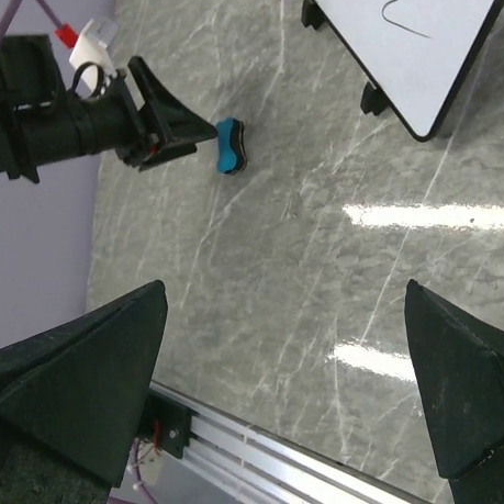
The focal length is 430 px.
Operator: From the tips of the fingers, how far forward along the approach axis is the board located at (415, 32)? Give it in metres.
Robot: 0.268 m more.
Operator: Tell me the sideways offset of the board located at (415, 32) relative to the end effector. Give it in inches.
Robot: Approximately 3.8 in to the right.
